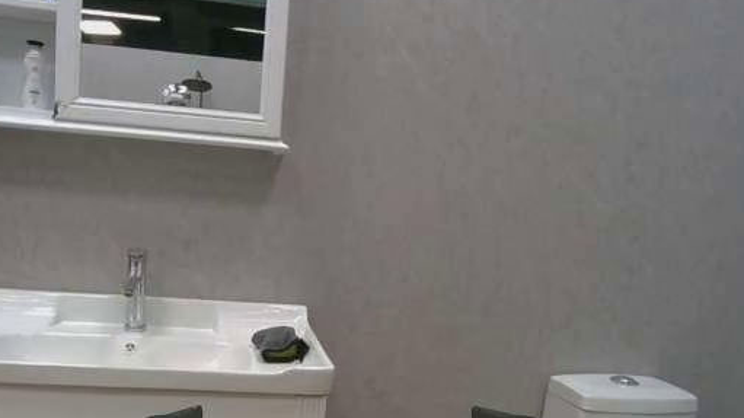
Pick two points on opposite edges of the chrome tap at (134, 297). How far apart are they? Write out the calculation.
Real size ≈ 19.0 cm
Opposite edges: (134, 249), (134, 331)
Size in the image = 331 - 249 = 82 px
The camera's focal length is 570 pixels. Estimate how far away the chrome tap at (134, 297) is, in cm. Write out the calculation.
Distance = focal length × real size / size in the image = 570 × 19.0 / 82 = 132.1 cm
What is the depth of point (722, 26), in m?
1.477
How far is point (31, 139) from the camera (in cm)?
130.0
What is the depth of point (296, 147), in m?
1.383
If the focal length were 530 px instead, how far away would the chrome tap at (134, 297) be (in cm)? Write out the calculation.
Distance = focal length × real size / size in the image = 530 × 19.0 / 82 = 122.8 cm
